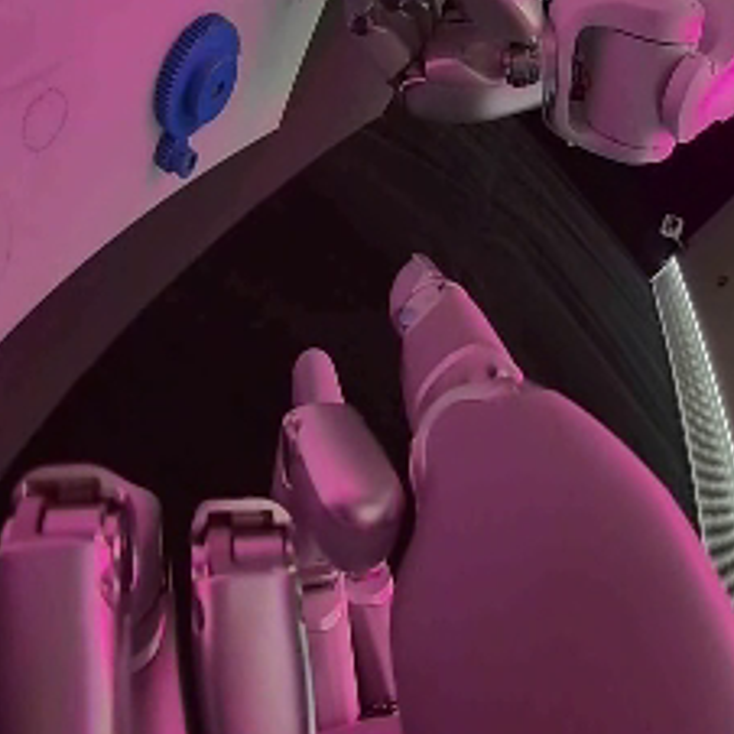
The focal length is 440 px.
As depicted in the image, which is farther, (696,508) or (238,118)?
(696,508)

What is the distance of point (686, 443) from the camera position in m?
1.632

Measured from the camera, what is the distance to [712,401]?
5.290 ft

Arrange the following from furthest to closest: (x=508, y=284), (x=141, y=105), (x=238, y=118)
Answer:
(x=508, y=284)
(x=238, y=118)
(x=141, y=105)

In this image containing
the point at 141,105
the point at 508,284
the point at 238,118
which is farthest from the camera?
the point at 508,284

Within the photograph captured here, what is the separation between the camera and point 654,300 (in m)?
2.381

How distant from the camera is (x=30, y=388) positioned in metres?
0.245

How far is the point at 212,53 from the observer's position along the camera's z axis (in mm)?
217

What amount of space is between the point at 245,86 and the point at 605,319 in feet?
5.552

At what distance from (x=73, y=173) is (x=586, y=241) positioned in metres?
2.206

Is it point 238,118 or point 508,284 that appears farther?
point 508,284

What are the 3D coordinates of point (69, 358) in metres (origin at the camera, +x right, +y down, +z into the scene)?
(-0.214, -0.012, 0.281)

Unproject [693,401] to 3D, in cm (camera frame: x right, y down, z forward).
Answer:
(154.9, 7.9, 172.3)

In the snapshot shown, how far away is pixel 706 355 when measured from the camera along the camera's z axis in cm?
179.7

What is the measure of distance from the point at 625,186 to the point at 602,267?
33.92 inches

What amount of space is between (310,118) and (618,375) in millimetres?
1407

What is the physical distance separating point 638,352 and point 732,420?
19.62 inches

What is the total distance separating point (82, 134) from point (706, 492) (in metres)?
2.008

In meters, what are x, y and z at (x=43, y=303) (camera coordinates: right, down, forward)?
(-0.189, -0.036, 0.222)

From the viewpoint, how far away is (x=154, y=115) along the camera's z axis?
225 millimetres

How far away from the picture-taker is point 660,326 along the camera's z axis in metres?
2.200

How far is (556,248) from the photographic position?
5.415 feet
